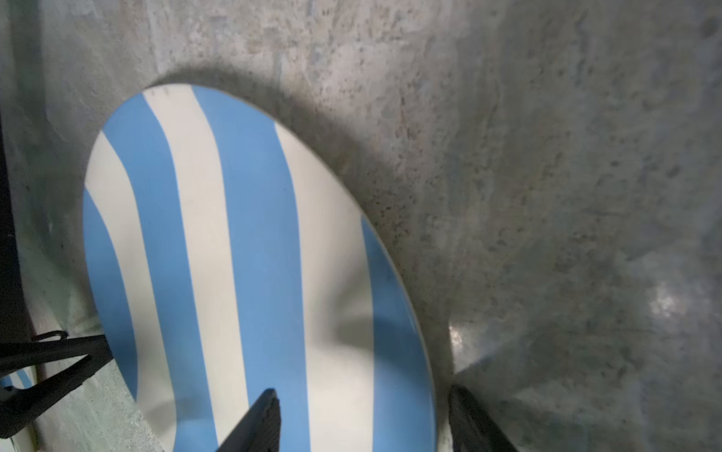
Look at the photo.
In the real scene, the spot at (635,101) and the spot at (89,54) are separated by 20.8 cm, point to point.
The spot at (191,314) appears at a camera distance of 14.5 cm.
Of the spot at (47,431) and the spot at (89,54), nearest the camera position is the spot at (89,54).
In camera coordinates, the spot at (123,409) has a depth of 23.2 cm.
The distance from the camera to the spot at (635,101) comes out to 6.1 cm.
